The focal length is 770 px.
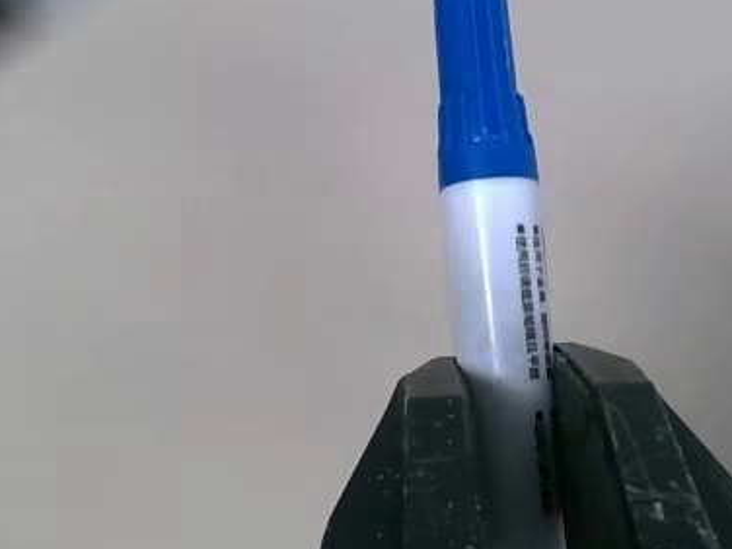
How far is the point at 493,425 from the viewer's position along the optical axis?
3.61 inches

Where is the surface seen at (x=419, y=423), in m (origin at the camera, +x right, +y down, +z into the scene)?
(0.005, 0.015, 0.077)

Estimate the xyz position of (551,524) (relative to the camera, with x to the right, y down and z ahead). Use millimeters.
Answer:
(22, 30, 90)

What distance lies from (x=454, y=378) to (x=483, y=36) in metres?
0.05

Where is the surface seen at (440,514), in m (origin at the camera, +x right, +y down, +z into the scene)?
(0.006, 0.021, 0.065)

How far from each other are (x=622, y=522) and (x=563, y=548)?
29 millimetres

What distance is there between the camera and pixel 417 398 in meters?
0.08

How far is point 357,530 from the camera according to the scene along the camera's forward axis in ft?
0.22

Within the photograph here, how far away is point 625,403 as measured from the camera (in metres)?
0.07

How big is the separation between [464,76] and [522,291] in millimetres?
29

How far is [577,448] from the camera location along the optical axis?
0.08m

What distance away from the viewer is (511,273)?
9.4cm

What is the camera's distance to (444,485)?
0.07m

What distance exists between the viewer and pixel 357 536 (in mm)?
65

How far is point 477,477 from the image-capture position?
0.231ft
